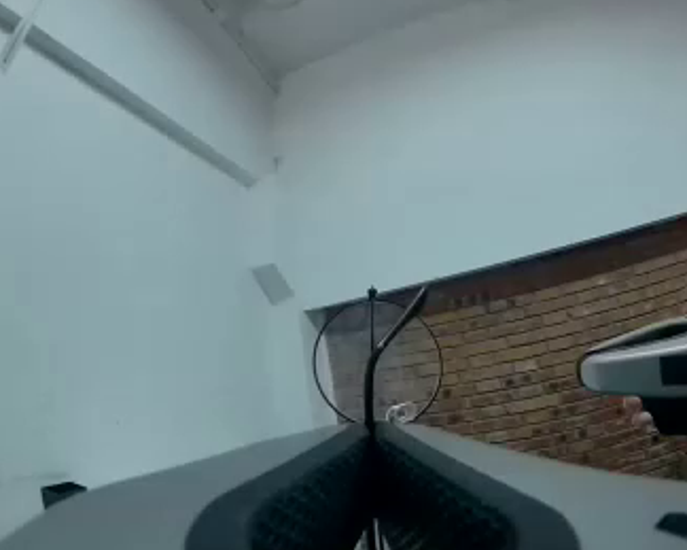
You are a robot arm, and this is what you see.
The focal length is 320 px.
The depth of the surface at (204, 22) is 4.8 ft.
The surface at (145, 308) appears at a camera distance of 3.4 ft.
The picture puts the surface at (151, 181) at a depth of 3.8 ft.
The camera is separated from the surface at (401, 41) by 5.8 ft.
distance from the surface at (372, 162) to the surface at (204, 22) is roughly 4.1 ft
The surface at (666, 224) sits 3.7 ft from the camera.
